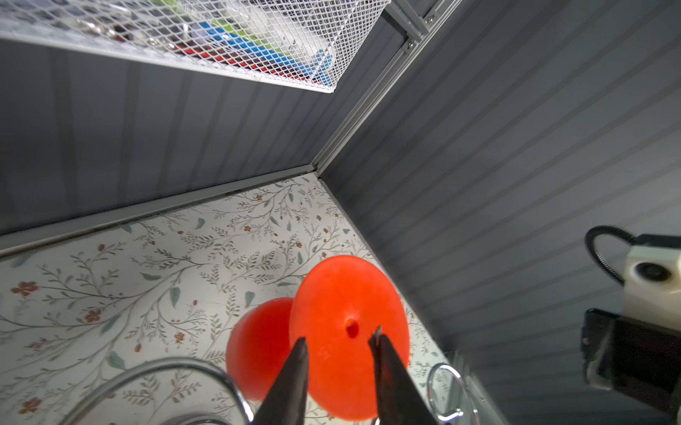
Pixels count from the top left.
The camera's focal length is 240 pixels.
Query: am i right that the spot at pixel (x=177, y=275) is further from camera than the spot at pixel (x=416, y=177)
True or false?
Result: False.
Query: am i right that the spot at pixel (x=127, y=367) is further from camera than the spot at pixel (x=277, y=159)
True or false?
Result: False.
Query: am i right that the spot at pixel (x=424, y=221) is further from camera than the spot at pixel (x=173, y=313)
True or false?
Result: True.
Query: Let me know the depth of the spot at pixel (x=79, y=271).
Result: Looking through the camera, the spot at pixel (x=79, y=271) is about 12.9 in away.
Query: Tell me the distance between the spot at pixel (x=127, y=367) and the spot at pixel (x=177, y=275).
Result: The distance of the spot at pixel (x=127, y=367) from the spot at pixel (x=177, y=275) is about 5.0 in.
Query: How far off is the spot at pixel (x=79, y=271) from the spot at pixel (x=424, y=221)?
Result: Measured in 3D, the distance from the spot at pixel (x=424, y=221) to the spot at pixel (x=79, y=271) is 28.2 in.
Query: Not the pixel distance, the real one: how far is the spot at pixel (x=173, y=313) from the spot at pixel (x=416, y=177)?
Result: The segment joining the spot at pixel (x=173, y=313) and the spot at pixel (x=416, y=177) has a length of 24.3 in.
